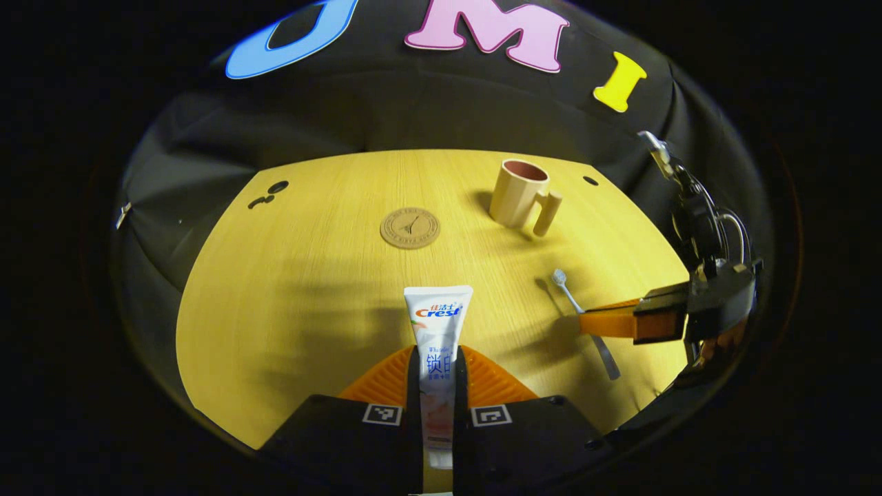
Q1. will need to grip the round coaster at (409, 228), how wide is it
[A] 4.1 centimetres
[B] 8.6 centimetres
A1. B

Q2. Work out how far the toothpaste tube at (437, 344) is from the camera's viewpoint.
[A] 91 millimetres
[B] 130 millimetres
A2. B

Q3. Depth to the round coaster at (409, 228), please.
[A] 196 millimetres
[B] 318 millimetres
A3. B

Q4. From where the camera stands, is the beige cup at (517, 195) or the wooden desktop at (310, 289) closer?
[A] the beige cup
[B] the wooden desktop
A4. B

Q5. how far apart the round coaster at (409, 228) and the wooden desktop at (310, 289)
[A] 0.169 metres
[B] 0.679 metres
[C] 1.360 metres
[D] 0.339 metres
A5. A

